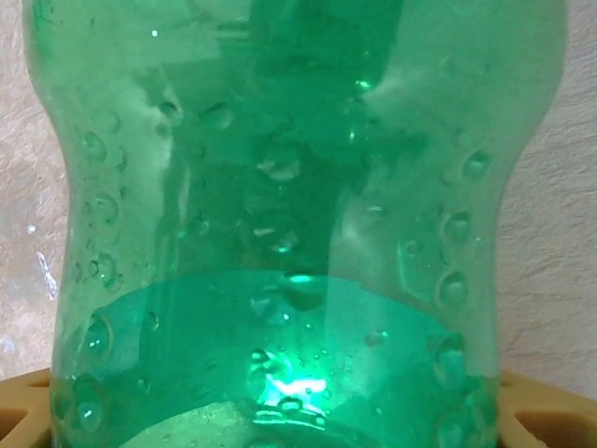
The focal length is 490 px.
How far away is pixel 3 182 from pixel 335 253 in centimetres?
9.5

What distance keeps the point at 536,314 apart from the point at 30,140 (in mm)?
117

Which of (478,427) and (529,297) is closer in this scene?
(478,427)

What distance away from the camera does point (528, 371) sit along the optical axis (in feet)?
0.33

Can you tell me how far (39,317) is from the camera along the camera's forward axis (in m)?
0.12

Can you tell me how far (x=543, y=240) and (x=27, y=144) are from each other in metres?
0.11

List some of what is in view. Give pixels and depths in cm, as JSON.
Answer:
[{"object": "green bottle", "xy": [292, 194], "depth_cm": 6.0}]

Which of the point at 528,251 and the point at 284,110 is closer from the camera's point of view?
the point at 284,110

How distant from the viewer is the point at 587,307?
9.5cm

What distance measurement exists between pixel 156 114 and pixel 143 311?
2.4 centimetres

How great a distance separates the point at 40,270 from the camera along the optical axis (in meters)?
0.12

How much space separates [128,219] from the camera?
6.0 cm

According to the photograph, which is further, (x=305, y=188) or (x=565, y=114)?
(x=565, y=114)

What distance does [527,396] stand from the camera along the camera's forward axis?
78 mm

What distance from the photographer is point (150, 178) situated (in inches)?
2.33

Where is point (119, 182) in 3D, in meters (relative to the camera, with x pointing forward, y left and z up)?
(0.061, 0.023, 0.005)

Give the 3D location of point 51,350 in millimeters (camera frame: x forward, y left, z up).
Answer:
(123, 64, -33)

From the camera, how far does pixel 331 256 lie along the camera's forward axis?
0.200ft
